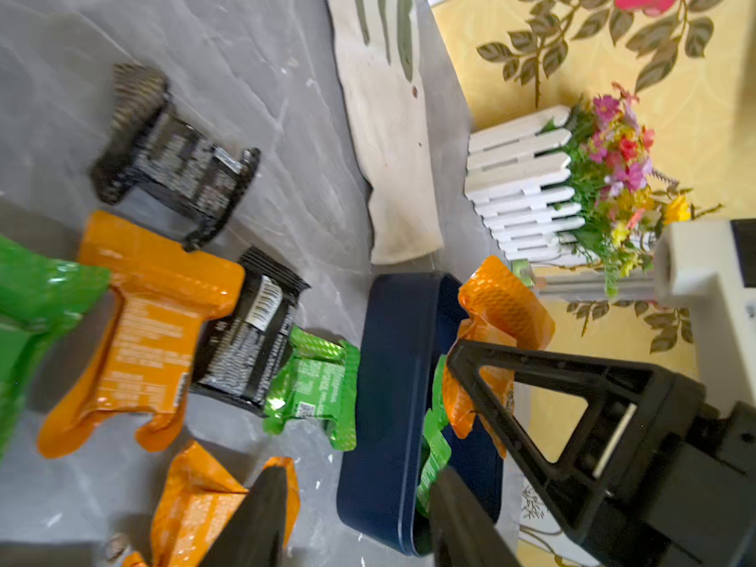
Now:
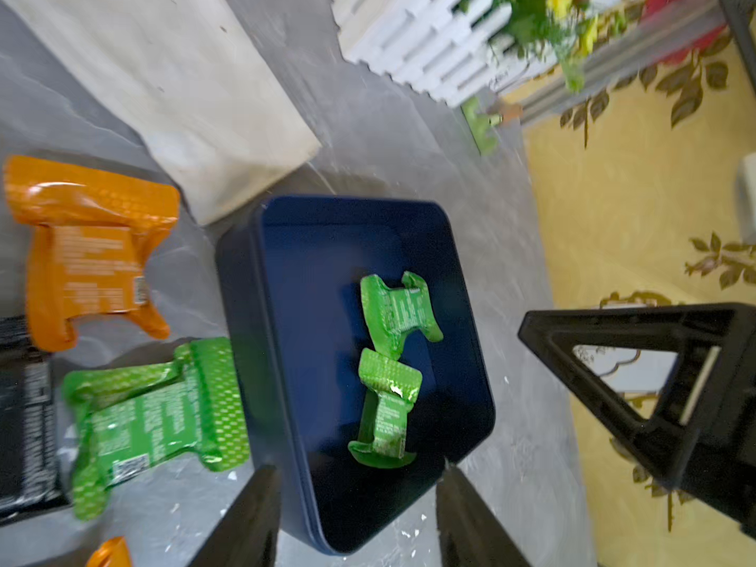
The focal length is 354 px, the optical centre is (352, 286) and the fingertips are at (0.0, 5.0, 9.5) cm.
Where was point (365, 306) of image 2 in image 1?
[436, 377]
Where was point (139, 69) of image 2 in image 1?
[382, 149]
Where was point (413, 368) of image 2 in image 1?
[447, 444]
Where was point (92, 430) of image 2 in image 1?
[295, 370]
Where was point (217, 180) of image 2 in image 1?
[393, 238]
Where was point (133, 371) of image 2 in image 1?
[319, 341]
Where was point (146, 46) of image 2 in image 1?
[388, 137]
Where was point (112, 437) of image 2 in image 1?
[305, 381]
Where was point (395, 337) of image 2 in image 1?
[443, 412]
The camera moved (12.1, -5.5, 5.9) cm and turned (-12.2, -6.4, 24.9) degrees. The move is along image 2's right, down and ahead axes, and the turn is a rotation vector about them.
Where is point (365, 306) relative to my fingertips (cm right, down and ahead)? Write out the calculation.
Match in image 1: (436, 377)
Lens distortion: small
With the camera's turn undone = (436, 377) rotated by (12.2, 6.4, -24.9) degrees = (491, 251)
Disparity in x = 491 - 365 = 126 px
Pixels from centre = 491 - 352 = 139 px
Depth = (focal length * move right - pixels from centre * move ahead) / disparity = (354 * 12.1 - 139 * 5.9) / 126 = (4283.4 - 820.1) / 126 = 3463.3 / 126 = 27.5 cm
Right of the camera ≈ 1.0 cm
Down from the camera ≈ 1.4 cm
From the fingertips = (right, down, depth) - fingertips = (1.0, 1.4, 27.5) - (0.0, 5.0, 9.5) = (1.0, -3.6, 18.0) cm
Between the fingers? no
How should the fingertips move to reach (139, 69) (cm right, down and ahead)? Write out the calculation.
Match in image 1: (382, 149)
Lens distortion: small
With the camera's turn undone = (382, 149) rotated by (12.2, 6.4, -24.9) degrees = (341, 45)
Disparity in x = 341 - 139 = 202 px
Pixels from centre = 341 - 352 = -11 px
Depth = (focal length * move right - pixels from centre * move ahead) / disparity = (354 * 12.1 - (-11) * 5.9) / 202 = (4283.4 - (-64.9)) / 202 = 4348.3 / 202 = 21.5 cm
Right of the camera ≈ -13.0 cm
Down from the camera ≈ -12.3 cm
From the fingertips = (right, down, depth) - fingertips = (-13.0, -12.3, 21.5) - (0.0, 5.0, 9.5) = (-13.0, -17.3, 12.0) cm
Between the fingers? no
